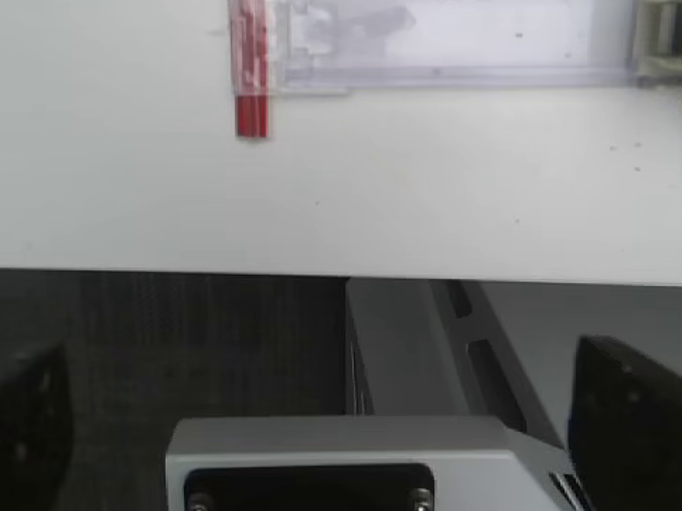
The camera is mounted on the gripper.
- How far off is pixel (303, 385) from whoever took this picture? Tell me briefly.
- Pixel (303, 385) sits 1119 millimetres from the camera.
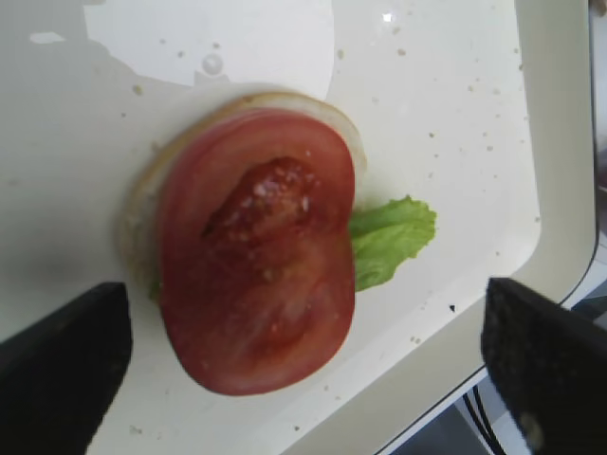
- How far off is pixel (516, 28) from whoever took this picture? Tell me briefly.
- Pixel (516, 28) sits 186 millimetres from the camera.
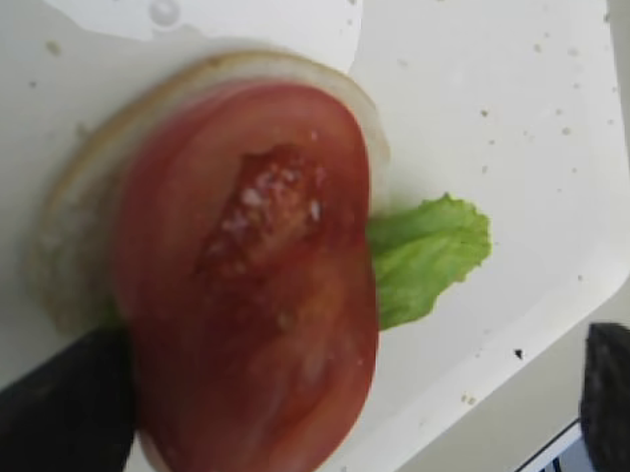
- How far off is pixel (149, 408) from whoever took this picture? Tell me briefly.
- Pixel (149, 408) sits 110 millimetres from the camera.
